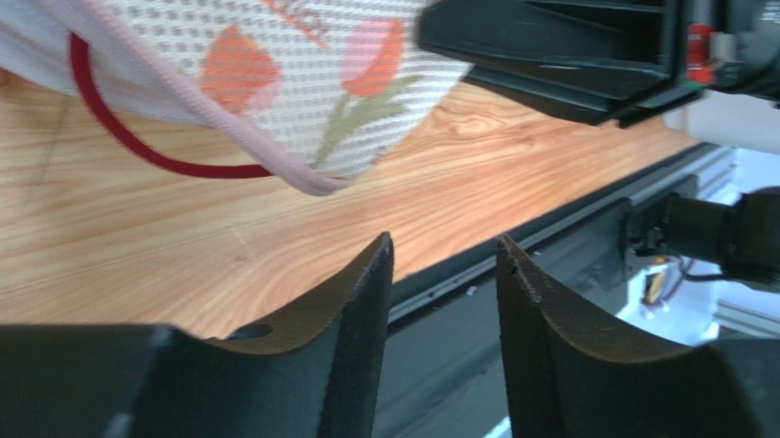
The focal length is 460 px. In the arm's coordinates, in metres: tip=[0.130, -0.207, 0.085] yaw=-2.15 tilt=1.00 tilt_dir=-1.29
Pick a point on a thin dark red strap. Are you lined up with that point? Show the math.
Thin dark red strap: pixel (118, 129)
Where the gripper would land if lowered straight down: (316, 205)
Gap right in the image ≈ -0.070 m
Gap up in the image ≈ 0.036 m
Image right, in the arm's axes = (cos(yaw), sin(yaw)) = (cos(-2.15), sin(-2.15)) = (-0.547, -0.837)
Image up, in the arm's axes = (-sin(yaw), cos(yaw)) = (0.837, -0.547)
Move = gap right * image right + gap up * image up = -0.070 * (-0.547, -0.837) + 0.036 * (0.837, -0.547) = (0.068, 0.039) m
New position = tip + move = (0.130, -0.207) + (0.068, 0.039) = (0.198, -0.168) m
Distance to move = sqrt(0.068^2 + 0.039^2) = 0.078 m
Lined up (within 0.02 m)? 0.078 >= 0.02, so no
